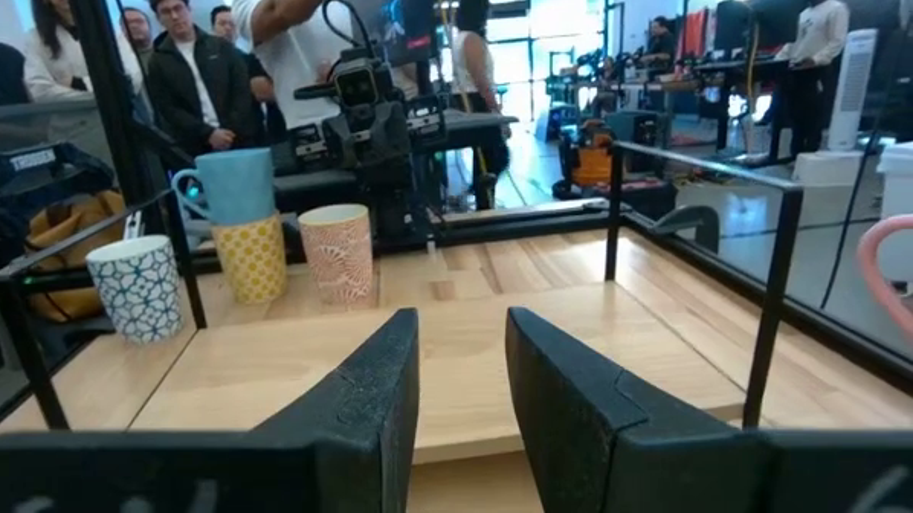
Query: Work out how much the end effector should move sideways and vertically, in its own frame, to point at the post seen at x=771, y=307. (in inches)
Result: Right by 7.7 in, then down by 3.2 in.
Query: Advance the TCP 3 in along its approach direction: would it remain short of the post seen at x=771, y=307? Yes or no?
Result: Yes.
